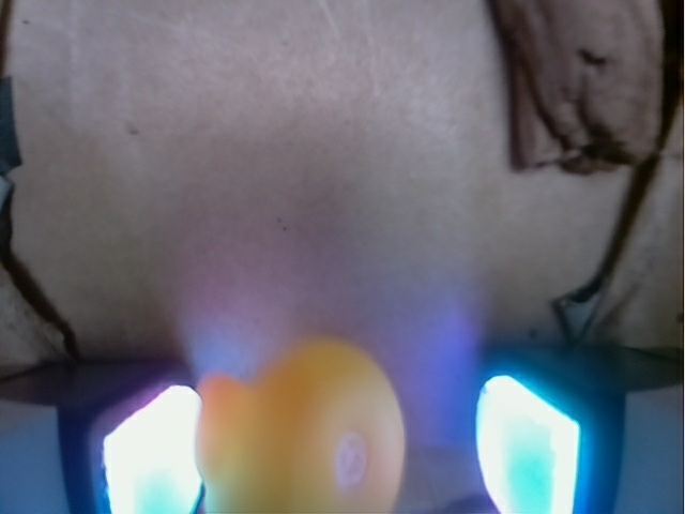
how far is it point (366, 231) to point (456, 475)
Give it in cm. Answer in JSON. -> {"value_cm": 5.3}
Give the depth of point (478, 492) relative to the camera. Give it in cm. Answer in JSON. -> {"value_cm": 7.0}
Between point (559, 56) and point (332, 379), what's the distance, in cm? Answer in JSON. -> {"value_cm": 5.8}
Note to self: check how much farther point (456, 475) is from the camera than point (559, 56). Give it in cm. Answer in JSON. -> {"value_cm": 2.7}
